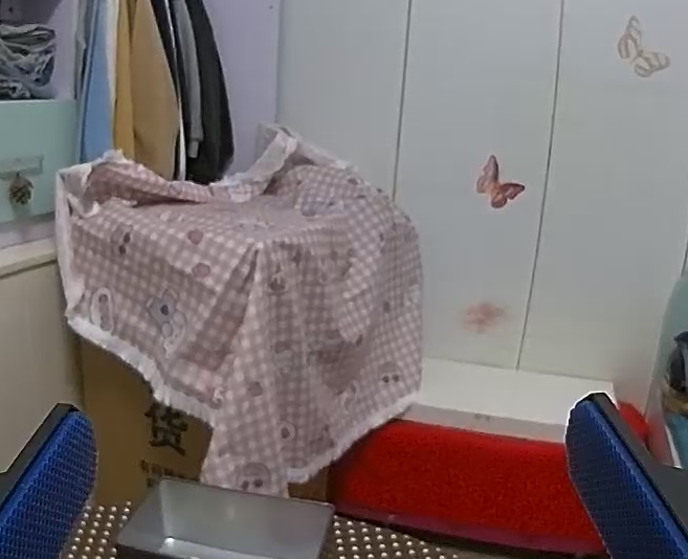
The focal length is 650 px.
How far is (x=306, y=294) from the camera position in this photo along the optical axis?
1187 mm

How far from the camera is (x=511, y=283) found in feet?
5.595

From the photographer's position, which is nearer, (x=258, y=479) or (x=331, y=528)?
(x=331, y=528)

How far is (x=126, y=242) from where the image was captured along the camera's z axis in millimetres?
1142

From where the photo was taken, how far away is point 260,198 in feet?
5.190

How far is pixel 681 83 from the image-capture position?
56.56 inches

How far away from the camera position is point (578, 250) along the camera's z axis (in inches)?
64.10

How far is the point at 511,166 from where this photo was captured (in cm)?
163.3

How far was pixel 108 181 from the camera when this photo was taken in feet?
4.030

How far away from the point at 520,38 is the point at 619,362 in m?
0.905

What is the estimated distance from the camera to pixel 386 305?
1.544 m

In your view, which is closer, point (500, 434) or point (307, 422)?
point (307, 422)

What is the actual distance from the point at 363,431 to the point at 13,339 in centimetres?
78.2

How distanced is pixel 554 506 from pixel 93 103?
55.04 inches

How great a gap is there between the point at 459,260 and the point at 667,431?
28.22 inches

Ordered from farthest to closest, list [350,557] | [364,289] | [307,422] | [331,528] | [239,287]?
[364,289], [307,422], [239,287], [350,557], [331,528]

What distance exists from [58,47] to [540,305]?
136.8 cm

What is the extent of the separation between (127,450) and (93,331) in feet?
0.951

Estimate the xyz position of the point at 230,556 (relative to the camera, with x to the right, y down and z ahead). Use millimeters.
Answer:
(-75, 189, 409)

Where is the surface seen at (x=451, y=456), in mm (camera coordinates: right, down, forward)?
(253, 417, 1469)

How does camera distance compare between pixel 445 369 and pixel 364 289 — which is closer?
pixel 364 289

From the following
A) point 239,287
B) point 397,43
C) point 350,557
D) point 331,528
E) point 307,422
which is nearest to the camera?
point 331,528

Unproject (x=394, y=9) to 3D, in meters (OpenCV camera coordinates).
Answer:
(0.139, -0.720, 1.628)
